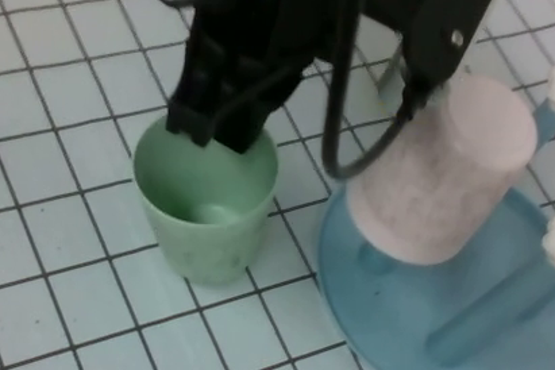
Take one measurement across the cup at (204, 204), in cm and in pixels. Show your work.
Actual span: about 7.0 cm
Opposite edges: (140, 195), (266, 213)
Apparent span = sqrt((266 - 140)^2 + (213 - 195)^2) = 127 px
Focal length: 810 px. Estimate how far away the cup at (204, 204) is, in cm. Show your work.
Distance = focal length * actual span / apparent span = 810 * 7.0 / 127 = 44.6 cm
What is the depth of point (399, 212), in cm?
42.7
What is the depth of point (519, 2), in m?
0.66
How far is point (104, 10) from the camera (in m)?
0.57
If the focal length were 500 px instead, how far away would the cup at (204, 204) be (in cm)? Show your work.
Distance = focal length * actual span / apparent span = 500 * 7.0 / 127 = 27.6 cm
